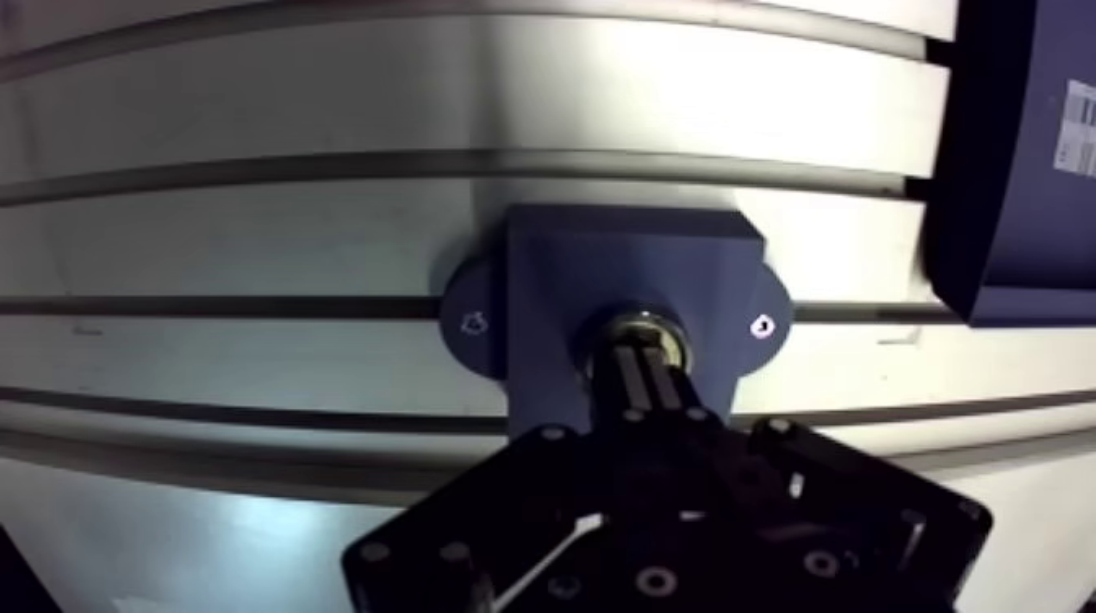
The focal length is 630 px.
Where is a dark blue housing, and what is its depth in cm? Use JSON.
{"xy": [633, 261], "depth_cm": 17.6}
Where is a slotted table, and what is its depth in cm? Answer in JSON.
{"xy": [245, 212], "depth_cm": 19.2}
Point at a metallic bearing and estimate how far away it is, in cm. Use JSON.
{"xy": [679, 344], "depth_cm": 18.0}
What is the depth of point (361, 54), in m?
0.169
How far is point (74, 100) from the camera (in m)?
0.169
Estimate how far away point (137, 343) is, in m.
0.217
